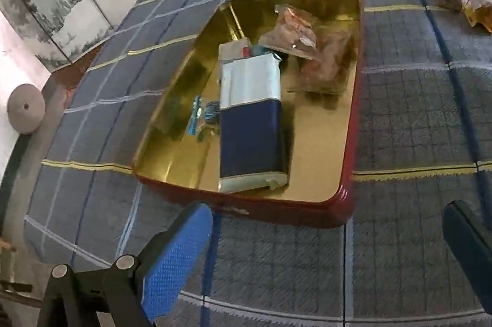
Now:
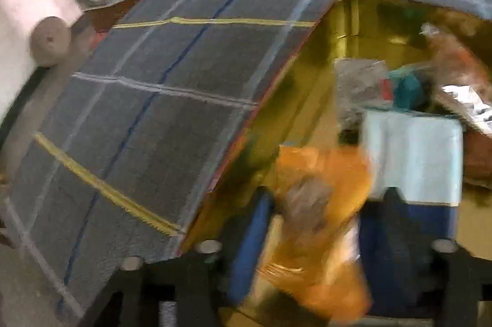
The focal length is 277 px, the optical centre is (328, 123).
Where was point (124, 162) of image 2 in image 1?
[110, 146]
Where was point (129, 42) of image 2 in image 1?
[101, 77]
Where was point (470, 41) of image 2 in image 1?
[311, 6]
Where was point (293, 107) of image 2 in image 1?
[199, 80]
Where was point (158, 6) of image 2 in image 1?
[117, 47]
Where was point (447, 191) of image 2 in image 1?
[266, 93]
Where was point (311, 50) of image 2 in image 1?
[207, 45]
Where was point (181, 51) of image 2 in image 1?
[137, 71]
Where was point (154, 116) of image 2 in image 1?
[125, 114]
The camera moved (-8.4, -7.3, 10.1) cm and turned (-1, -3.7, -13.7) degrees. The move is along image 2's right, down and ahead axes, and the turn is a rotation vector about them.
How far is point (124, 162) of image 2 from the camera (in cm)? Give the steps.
Same point in image 1: (110, 146)
Lens distortion: too large to triangulate
Depth ≈ 18.6 cm
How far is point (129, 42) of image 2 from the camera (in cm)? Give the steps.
Same point in image 1: (101, 77)
Lens distortion: too large to triangulate
Depth ≈ 29.5 cm
